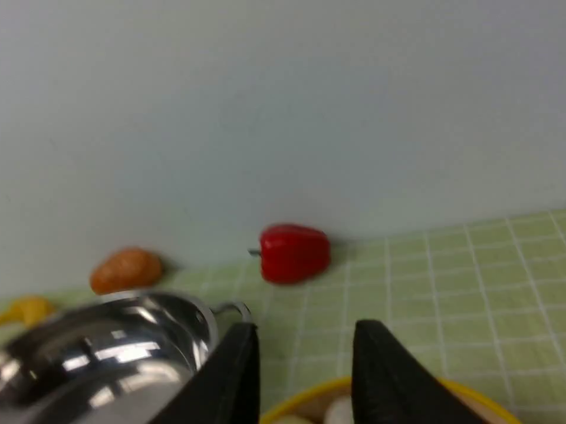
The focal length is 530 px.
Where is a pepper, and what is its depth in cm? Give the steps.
Position in the image: (294, 245)
Opposite edges: (260, 254), (329, 254)
Apparent size = 329 - 260 = 69 px
Real size: about 8.8 cm
Depth = focal length * real size / apparent size = 530 * 8.8 / 69 = 67.6 cm
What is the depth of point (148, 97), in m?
0.628
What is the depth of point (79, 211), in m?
0.732
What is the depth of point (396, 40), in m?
0.561
